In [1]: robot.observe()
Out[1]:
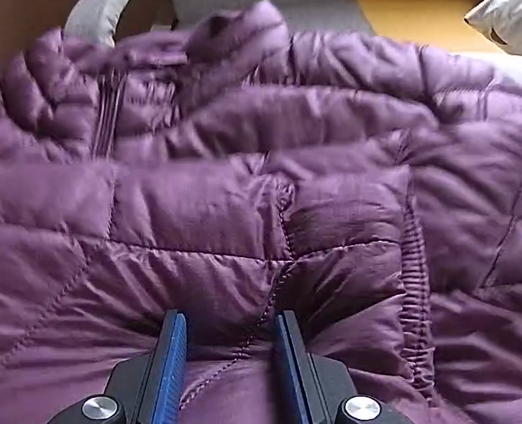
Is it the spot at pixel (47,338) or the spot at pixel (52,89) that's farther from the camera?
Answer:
spot at pixel (52,89)
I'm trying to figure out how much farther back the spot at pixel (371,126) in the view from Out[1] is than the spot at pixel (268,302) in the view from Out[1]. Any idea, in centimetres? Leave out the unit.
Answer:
5.5
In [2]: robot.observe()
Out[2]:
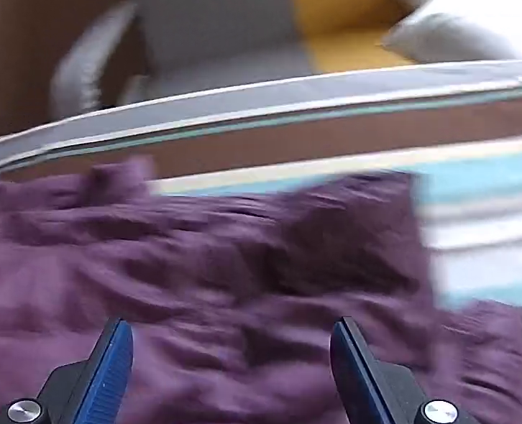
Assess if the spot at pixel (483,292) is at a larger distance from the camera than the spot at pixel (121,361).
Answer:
Yes.
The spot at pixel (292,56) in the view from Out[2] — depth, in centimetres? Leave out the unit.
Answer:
90.6
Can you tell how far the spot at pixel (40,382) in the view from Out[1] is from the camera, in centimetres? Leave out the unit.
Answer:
10.4
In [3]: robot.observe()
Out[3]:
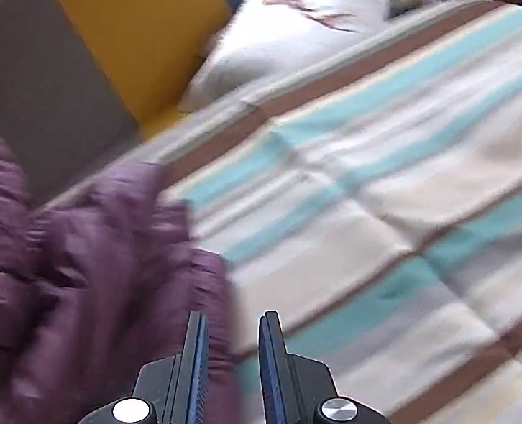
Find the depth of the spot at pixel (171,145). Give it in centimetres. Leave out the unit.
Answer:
50.0
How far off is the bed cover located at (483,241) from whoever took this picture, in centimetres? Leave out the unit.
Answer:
24.3
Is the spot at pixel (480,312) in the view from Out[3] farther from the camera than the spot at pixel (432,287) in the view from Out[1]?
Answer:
Yes.
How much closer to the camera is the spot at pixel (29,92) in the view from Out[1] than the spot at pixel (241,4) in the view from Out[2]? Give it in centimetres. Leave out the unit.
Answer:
71.9
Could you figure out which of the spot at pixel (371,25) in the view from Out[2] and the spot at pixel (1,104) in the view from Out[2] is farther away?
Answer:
spot at pixel (1,104) in the view from Out[2]
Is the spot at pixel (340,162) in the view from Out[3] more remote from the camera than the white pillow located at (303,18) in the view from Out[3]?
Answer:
No.
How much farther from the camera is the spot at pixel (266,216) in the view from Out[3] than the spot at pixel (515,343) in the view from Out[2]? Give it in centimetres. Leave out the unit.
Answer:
20.3
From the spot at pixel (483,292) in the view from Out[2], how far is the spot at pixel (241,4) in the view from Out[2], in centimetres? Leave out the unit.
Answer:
91.5
